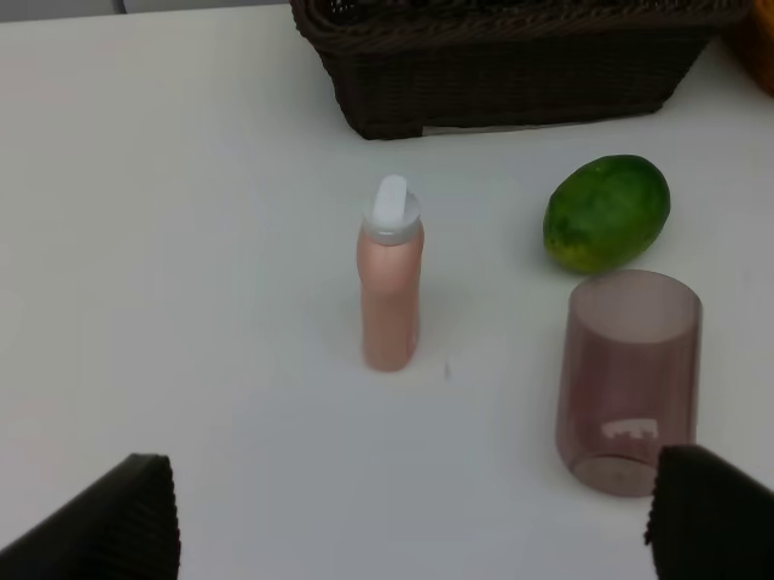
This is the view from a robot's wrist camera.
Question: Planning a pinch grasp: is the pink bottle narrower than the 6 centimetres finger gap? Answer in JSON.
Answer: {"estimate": true}

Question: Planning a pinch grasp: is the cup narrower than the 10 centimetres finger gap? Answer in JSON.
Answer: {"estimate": true}

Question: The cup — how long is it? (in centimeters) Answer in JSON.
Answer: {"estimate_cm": 11.0}

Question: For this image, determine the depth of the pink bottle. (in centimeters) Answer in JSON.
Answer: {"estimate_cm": 34.7}

